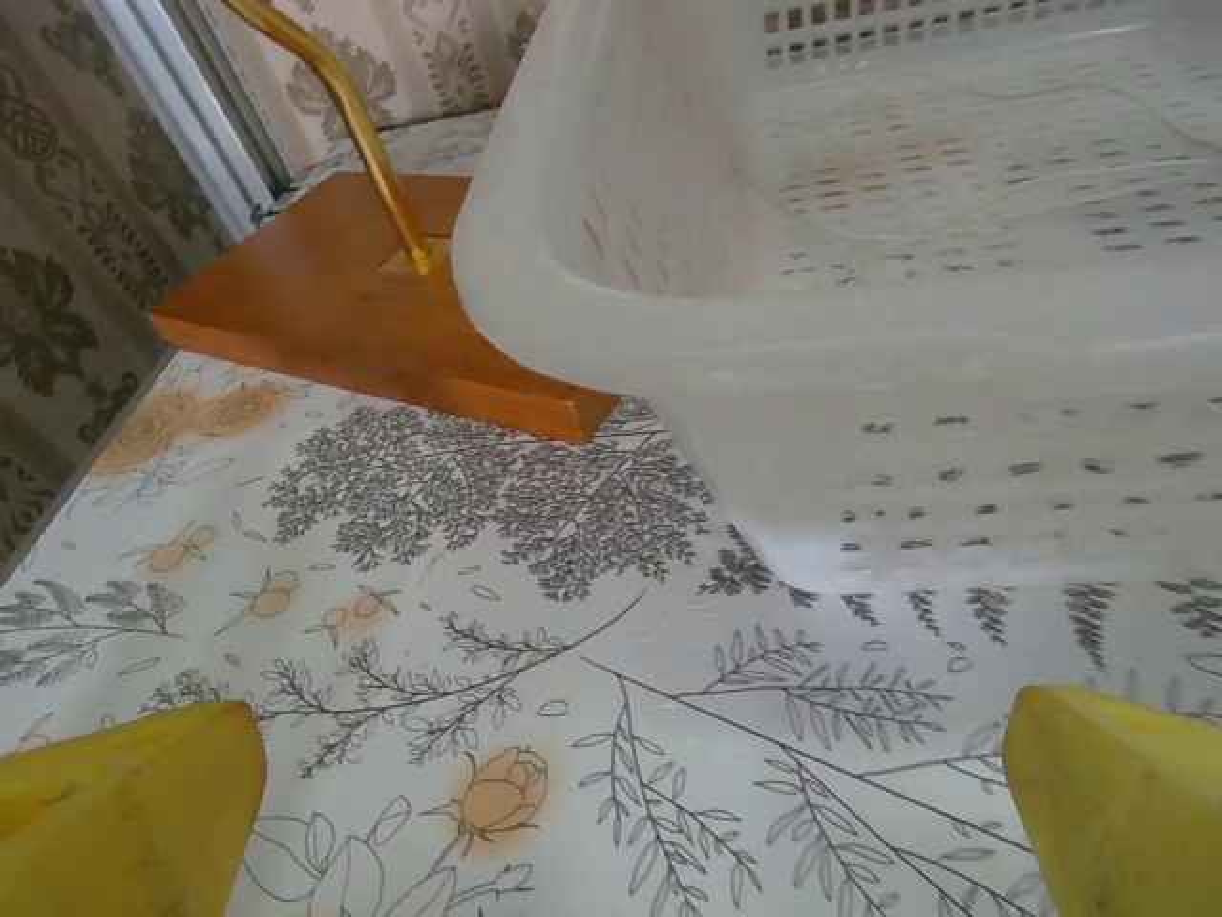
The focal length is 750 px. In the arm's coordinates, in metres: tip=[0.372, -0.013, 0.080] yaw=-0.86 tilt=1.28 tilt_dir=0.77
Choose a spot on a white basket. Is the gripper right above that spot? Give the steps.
White basket: at (892, 247)
Going straight down, the gripper lands at: (697, 892)
Gap right in the image ≈ 0.083 m
Gap up in the image ≈ 0.186 m
Image right, in the arm's axes = (cos(yaw), sin(yaw)) = (cos(-0.86), sin(-0.86)) = (0.652, -0.758)
Image up, in the arm's axes = (-sin(yaw), cos(yaw)) = (0.758, 0.652)
Move = gap right * image right + gap up * image up = 0.083 * (0.652, -0.758) + 0.186 * (0.758, 0.652) = (0.195, 0.058) m
New position = tip + move = (0.372, -0.013) + (0.195, 0.058) = (0.567, 0.045) m
Length of the move = sqrt(0.195^2 + 0.058^2) = 0.203 m
Lined up (within 0.02 m)? 0.203 >= 0.02, so no
